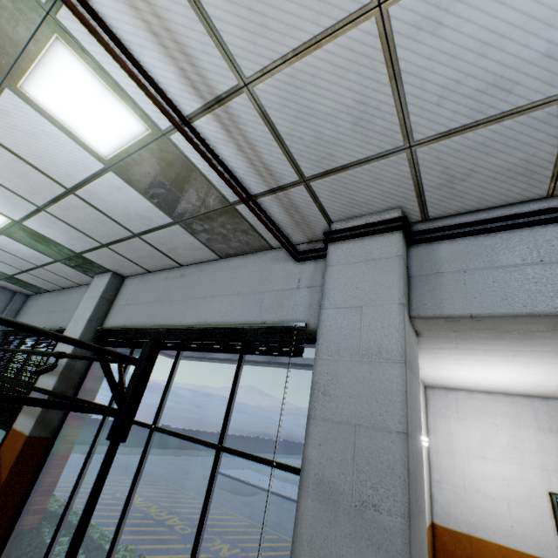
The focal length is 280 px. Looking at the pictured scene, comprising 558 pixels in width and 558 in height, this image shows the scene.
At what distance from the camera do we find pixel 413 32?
1495 mm

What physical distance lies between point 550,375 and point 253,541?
9169mm

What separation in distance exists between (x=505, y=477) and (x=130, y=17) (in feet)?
19.8

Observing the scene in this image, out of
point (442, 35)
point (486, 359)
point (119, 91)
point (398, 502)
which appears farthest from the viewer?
point (486, 359)

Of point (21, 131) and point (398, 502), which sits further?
point (21, 131)

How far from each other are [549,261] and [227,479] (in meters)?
17.7

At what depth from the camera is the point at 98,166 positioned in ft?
9.36

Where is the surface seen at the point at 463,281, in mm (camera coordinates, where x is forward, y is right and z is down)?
(2252, 1488, 18)

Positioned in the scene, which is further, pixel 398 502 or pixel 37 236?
pixel 37 236

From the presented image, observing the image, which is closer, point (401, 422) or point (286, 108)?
point (401, 422)

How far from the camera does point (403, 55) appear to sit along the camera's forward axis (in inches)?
62.6

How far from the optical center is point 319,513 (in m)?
1.79

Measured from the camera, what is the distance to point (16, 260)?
575cm

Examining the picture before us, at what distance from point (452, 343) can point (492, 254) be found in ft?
3.03

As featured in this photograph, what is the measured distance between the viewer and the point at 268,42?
5.41 feet

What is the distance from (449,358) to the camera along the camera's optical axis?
10.1ft

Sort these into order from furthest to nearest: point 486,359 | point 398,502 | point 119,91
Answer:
point 486,359 > point 119,91 > point 398,502

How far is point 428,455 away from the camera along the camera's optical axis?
417 centimetres

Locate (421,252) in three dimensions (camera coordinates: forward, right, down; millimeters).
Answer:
(2555, 1305, -243)

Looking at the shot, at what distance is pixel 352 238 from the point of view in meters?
2.70

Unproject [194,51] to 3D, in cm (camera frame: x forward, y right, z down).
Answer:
(177, -53, -144)

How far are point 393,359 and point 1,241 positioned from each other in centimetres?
669

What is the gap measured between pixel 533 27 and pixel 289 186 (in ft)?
5.68
